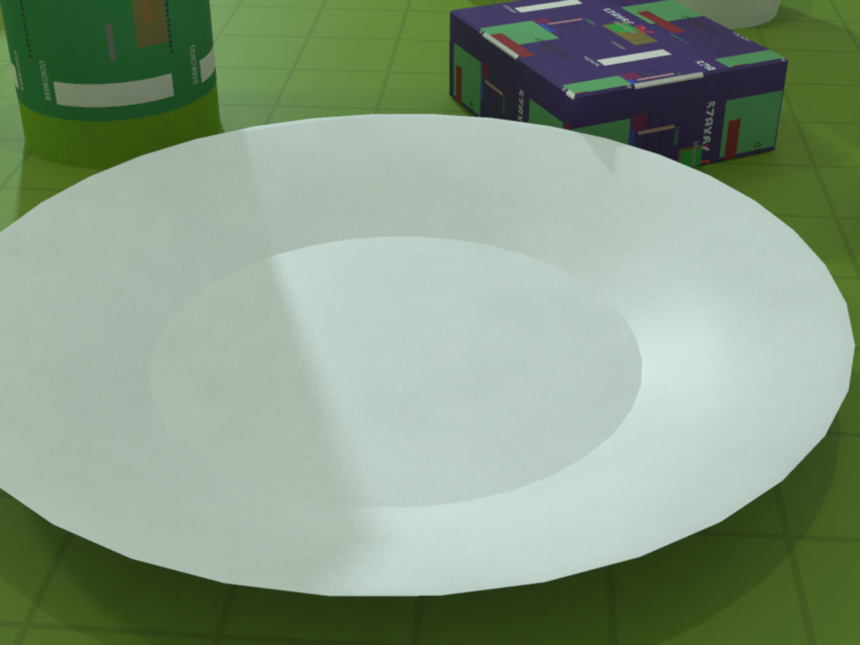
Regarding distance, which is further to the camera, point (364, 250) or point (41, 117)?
point (41, 117)

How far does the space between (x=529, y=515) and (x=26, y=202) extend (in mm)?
195

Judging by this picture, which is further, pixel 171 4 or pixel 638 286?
pixel 171 4

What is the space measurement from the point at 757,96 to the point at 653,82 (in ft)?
0.123

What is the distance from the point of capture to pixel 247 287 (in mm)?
310

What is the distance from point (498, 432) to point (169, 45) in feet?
0.561

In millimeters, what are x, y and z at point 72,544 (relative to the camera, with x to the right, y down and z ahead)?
(-66, 41, 237)

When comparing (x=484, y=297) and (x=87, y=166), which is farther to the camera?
(x=87, y=166)

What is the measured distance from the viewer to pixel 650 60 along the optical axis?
369mm

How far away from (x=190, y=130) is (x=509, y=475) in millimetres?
183

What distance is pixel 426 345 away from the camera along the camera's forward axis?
288mm

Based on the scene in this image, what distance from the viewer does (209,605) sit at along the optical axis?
0.224 m

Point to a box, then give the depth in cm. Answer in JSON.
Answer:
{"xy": [620, 75], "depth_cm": 36.0}

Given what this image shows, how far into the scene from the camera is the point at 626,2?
0.415 metres

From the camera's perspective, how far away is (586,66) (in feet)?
1.199

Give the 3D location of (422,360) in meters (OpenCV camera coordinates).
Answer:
(-0.002, 0.008, 0.283)

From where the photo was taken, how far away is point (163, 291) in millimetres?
304

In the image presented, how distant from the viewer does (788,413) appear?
241mm
